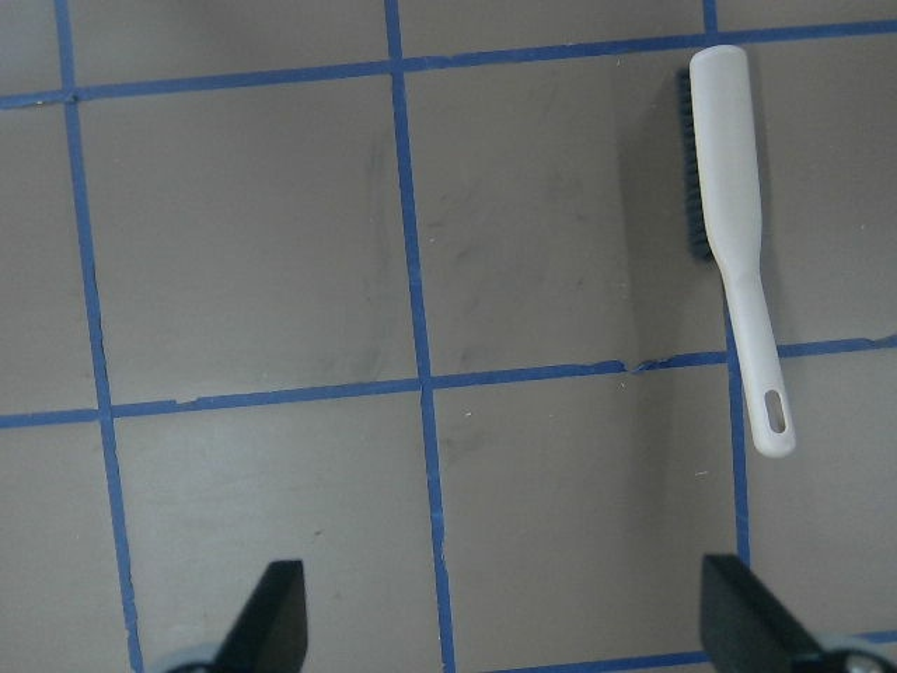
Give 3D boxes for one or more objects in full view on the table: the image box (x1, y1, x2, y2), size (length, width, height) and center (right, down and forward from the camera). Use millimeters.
white brush: [690, 45, 795, 457], [266, 40, 86], [197, -61, 447] mm

